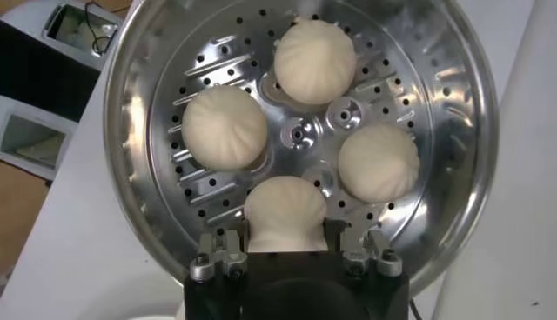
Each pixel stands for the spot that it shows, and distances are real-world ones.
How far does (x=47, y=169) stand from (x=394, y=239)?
3.422 ft

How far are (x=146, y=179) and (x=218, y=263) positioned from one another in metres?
0.125

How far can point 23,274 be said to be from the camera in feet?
1.269

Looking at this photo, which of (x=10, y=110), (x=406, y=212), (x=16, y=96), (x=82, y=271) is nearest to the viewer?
(x=406, y=212)

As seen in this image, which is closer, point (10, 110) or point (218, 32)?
point (218, 32)

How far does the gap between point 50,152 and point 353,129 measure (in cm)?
110.8

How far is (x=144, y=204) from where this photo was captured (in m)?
0.249

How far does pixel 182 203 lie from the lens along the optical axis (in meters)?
0.267

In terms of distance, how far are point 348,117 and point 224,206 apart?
5.75 inches

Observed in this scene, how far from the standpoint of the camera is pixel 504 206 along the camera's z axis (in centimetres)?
46.1

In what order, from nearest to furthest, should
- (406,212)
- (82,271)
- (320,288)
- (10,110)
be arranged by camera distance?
(320,288), (406,212), (82,271), (10,110)

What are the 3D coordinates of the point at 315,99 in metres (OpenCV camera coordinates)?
(0.031, -0.058, 0.254)

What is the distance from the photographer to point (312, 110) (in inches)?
10.81

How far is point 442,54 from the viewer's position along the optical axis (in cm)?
25.0

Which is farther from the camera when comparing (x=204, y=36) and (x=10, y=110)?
(x=10, y=110)

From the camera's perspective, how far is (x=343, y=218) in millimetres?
282

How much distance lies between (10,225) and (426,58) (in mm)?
1394

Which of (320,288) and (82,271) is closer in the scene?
(320,288)

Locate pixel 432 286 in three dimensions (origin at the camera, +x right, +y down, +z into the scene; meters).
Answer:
(0.238, 0.190, 0.444)

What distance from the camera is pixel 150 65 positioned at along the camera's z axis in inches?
9.49

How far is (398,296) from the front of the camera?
0.141 metres

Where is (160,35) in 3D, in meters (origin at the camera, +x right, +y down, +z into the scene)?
(-0.100, -0.108, 0.237)

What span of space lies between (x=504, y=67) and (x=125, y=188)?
0.582 m
